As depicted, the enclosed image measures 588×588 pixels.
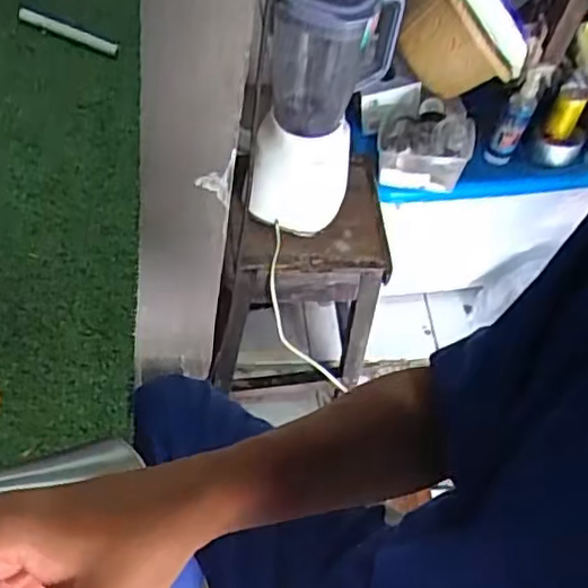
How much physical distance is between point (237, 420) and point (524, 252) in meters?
1.133

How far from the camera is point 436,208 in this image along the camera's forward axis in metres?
1.498

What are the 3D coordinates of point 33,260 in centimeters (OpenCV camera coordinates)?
(-17.5, -2.2, 47.0)

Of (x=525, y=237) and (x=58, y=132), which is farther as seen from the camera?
(x=525, y=237)

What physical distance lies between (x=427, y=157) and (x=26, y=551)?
49.82 inches

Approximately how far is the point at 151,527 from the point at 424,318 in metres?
1.582

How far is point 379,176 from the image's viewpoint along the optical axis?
1.428 m

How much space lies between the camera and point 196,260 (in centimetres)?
115.3

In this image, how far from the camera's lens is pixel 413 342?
5.834ft

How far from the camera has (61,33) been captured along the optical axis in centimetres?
61.5

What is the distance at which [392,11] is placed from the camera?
1.080m

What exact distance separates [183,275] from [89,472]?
2.749 ft

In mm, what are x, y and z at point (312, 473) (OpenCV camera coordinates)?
(8, 85, 327)

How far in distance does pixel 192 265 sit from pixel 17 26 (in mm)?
582

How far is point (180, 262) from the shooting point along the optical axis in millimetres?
1153

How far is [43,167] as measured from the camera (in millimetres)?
523

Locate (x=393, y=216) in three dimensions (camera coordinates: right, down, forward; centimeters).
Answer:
(18.6, -13.8, 149.1)

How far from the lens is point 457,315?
1812mm

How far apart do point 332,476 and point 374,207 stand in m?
1.048
